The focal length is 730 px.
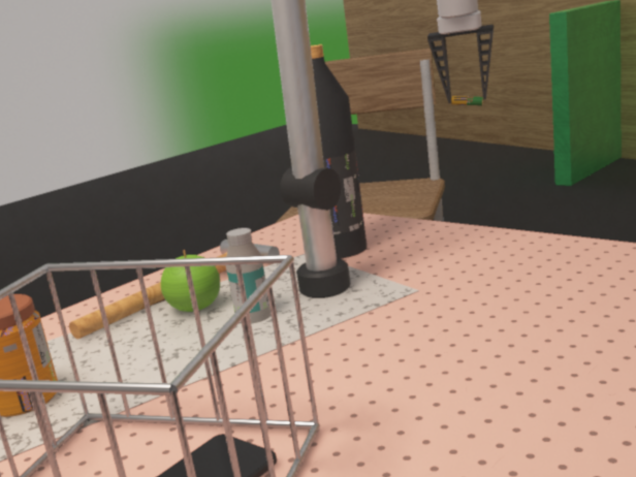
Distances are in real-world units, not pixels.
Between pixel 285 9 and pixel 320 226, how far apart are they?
27.0 centimetres

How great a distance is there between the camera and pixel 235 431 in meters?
0.68

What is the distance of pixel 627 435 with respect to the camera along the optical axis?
59.4 cm

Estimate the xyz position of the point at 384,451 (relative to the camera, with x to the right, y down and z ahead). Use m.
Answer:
(0.057, 0.181, 0.617)

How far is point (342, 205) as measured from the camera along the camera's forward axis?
108.6cm

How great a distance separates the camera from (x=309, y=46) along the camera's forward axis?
89.8cm

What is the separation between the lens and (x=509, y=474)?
56.6 cm

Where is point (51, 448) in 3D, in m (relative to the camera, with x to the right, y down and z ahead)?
(-0.168, 0.132, 0.457)

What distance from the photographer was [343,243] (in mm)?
1102

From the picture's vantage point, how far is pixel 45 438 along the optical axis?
45.4cm

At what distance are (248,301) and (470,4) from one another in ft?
2.58

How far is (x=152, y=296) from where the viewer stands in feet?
3.33

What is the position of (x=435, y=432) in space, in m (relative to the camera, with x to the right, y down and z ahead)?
(0.102, 0.169, 0.635)

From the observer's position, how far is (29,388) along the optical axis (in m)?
0.44
